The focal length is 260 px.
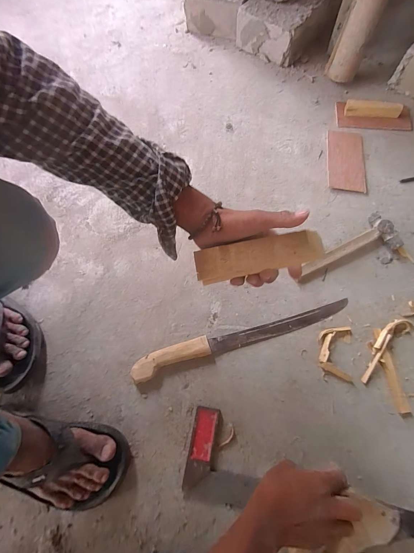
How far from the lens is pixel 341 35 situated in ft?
2.159

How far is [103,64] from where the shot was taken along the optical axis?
821 millimetres

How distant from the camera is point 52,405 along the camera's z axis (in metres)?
0.516

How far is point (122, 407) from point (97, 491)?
11.4 centimetres

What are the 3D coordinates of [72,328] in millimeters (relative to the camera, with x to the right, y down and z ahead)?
(-273, 104, 561)

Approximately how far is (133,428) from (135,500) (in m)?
0.101

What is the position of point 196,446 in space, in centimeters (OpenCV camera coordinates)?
(-1.6, 28.6, 46.8)

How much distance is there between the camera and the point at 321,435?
0.464 metres

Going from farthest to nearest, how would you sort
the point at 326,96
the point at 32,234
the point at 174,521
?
1. the point at 326,96
2. the point at 174,521
3. the point at 32,234

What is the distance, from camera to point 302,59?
2.512 feet

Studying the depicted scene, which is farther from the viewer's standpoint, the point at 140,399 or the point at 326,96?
the point at 326,96

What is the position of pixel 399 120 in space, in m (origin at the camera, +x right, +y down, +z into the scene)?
(0.542, -0.439, 0.660)

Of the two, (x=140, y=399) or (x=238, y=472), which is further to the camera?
(x=140, y=399)

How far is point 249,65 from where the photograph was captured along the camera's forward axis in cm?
78.8

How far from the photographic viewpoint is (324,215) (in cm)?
59.5

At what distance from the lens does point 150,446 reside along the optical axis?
48.4 centimetres

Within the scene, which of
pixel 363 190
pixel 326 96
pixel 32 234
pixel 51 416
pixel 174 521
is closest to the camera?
pixel 32 234

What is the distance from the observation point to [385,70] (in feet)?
2.462

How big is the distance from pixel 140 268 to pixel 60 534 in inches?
17.62

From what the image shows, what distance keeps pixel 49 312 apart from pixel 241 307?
0.403 metres

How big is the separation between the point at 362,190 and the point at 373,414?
1.613 feet

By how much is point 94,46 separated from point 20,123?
3.081 feet
